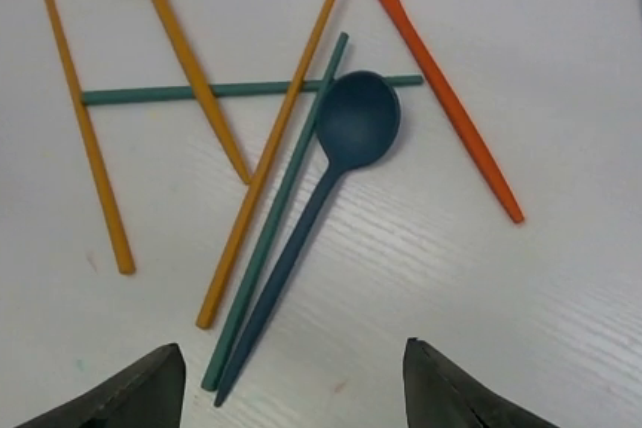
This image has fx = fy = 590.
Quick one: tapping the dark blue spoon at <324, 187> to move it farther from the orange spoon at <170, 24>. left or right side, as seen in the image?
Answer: Left.
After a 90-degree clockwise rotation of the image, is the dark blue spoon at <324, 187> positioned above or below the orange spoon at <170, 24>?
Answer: Below.
